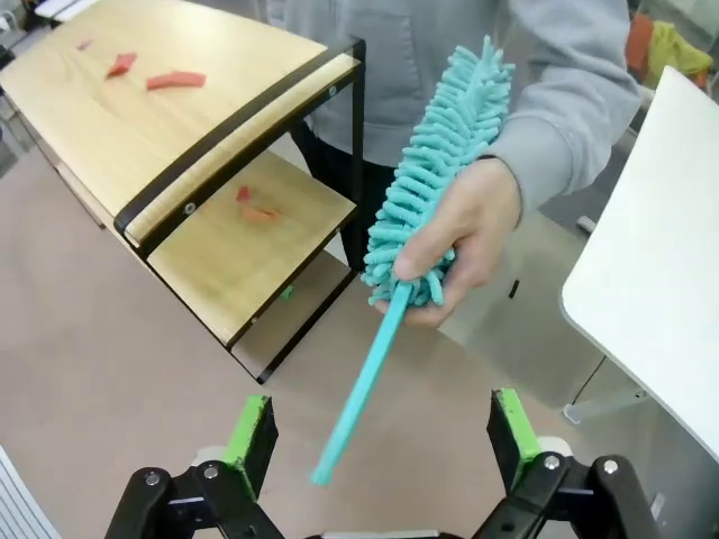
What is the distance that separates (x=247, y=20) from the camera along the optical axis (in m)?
0.313

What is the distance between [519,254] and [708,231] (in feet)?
3.129

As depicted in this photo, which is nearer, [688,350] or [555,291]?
[688,350]

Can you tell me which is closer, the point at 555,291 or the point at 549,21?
the point at 549,21

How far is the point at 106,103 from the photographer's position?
260mm

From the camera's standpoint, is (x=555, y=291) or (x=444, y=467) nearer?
(x=444, y=467)

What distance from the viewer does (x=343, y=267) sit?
0.581 metres

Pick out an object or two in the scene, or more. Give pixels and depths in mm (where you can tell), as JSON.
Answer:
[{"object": "duster", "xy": [433, 168]}, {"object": "plain grey hoodie sleeve", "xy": [573, 125], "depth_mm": 298}]

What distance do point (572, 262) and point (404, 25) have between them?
146.2 cm

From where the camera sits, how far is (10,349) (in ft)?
1.640

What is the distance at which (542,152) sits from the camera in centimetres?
28.4

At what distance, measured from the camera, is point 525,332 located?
1.455 metres

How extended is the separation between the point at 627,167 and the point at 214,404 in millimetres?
883

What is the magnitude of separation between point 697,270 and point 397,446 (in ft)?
2.237

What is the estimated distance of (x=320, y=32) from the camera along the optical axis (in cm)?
49.9

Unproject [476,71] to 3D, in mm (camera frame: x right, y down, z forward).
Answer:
(109, -190, 329)

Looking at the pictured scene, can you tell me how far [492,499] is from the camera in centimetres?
44.4

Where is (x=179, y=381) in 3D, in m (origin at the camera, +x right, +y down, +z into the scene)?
(-0.242, 0.139, 0.501)
